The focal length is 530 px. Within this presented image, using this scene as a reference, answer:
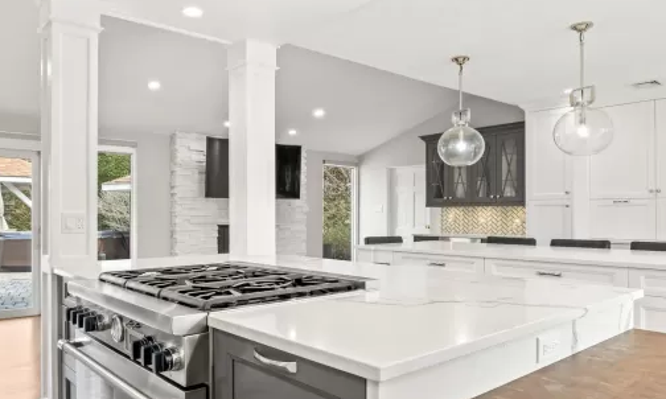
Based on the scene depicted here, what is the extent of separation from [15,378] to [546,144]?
559 cm

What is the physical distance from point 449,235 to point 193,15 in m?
5.29

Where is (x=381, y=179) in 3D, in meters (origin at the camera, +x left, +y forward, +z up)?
(-0.77, 8.55, 0.33)

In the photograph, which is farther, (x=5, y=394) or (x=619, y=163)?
(x=619, y=163)

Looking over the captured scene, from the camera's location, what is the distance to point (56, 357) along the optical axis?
2.74 metres

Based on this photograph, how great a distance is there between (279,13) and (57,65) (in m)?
1.22

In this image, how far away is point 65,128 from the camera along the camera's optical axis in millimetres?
2735

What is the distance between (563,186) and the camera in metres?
5.92

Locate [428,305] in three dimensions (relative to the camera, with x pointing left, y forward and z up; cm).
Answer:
(-28, 155, -31)

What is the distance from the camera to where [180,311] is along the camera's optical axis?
141 cm

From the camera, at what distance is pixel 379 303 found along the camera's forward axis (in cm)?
158

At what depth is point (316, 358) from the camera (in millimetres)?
1055

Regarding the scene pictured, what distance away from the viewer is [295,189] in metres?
7.53

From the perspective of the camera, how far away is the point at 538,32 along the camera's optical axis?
373 cm

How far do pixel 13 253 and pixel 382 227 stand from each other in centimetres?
517

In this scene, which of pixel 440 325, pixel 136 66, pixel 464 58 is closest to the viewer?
pixel 440 325

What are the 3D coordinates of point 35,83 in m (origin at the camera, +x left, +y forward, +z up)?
(2.89, 5.07, 1.12)

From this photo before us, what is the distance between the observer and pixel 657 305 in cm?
290

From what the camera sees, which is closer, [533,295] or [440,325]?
[440,325]

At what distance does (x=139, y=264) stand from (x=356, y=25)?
2.16 metres

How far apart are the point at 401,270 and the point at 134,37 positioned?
3.79 m

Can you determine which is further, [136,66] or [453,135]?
[136,66]

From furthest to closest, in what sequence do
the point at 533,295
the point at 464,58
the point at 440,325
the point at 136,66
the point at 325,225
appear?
the point at 325,225, the point at 136,66, the point at 464,58, the point at 533,295, the point at 440,325
